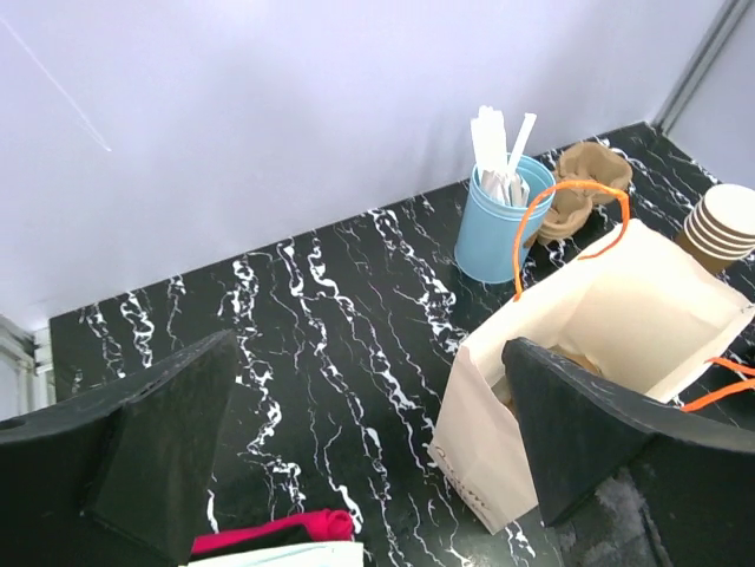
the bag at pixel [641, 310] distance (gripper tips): 38.6 cm
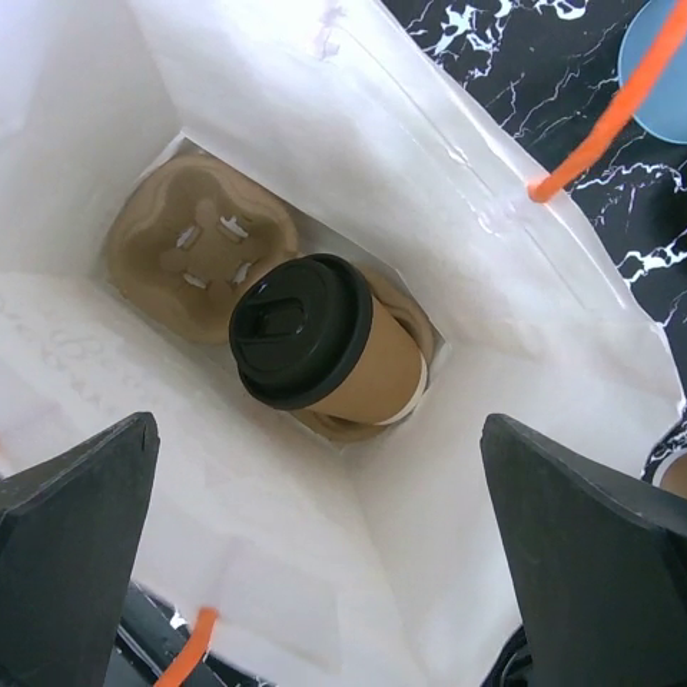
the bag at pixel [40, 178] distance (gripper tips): 18.0 cm
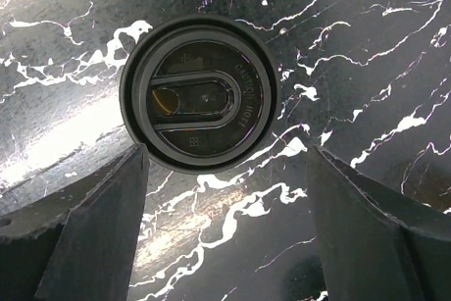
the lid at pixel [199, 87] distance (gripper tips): 6.0 cm
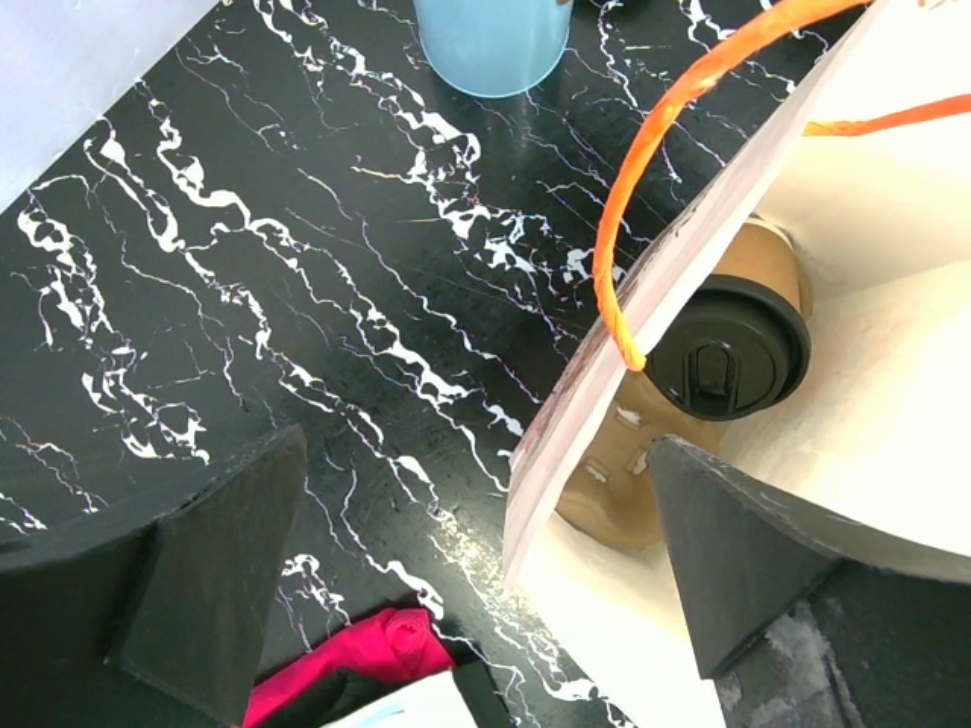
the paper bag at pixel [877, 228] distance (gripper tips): 25.7 cm
